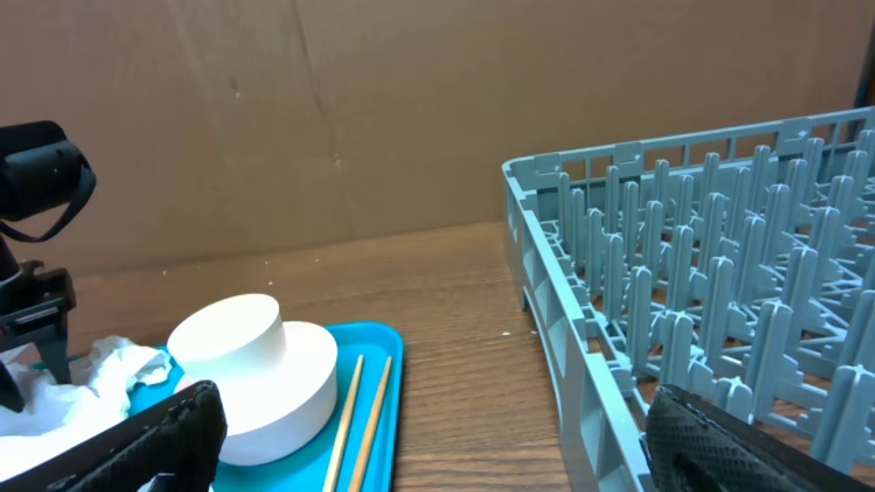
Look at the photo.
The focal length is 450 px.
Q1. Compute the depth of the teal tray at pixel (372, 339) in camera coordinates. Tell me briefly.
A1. Looks like 41.1 centimeters.

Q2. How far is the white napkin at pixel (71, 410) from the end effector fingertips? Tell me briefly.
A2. Estimated at 41.9 centimeters.

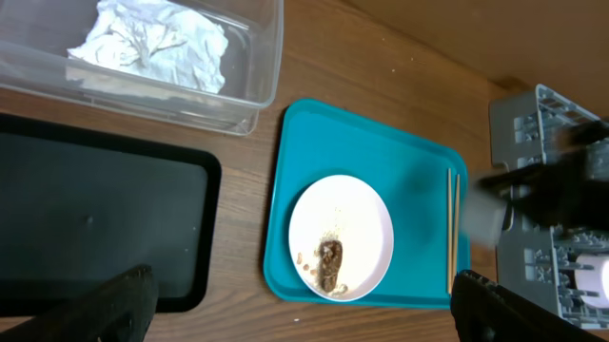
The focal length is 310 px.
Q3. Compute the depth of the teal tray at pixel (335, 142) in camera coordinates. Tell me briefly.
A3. Looks like 51.7 centimeters.

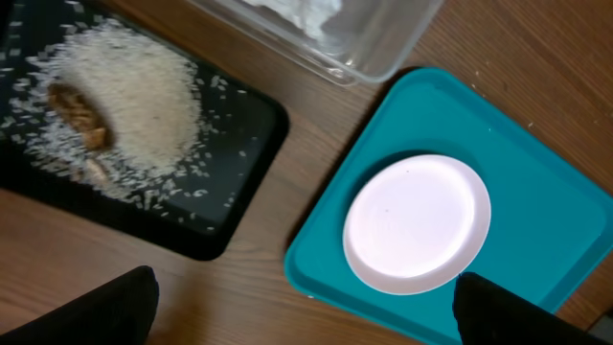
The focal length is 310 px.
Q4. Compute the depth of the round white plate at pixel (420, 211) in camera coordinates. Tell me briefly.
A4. Looks like 37.6 centimeters.

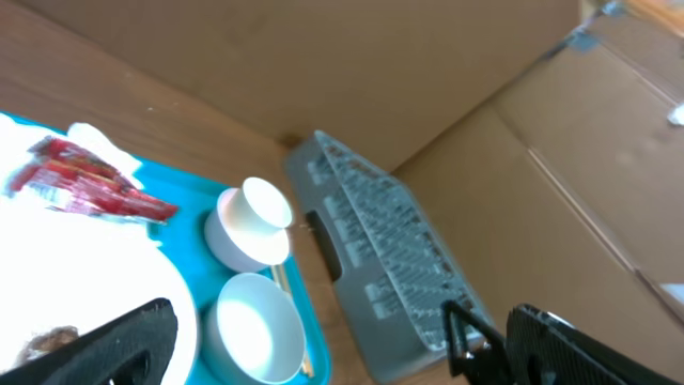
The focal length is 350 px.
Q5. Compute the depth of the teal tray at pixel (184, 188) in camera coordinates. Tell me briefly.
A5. Looks like 46.6 centimeters.

